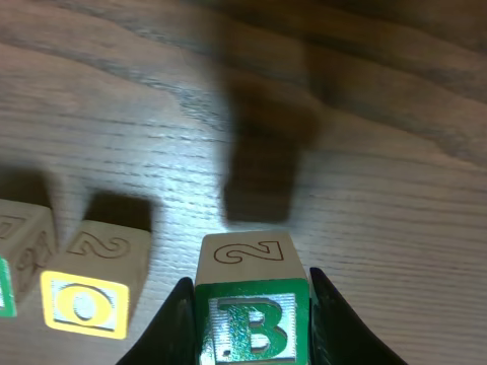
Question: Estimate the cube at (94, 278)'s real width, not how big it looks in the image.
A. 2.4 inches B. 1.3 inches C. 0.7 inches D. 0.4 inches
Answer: B

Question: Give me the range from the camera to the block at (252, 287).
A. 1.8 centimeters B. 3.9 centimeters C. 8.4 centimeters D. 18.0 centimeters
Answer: C

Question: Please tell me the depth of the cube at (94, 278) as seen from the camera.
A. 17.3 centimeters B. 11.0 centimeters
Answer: B

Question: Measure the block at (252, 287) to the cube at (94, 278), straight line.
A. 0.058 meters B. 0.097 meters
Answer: A

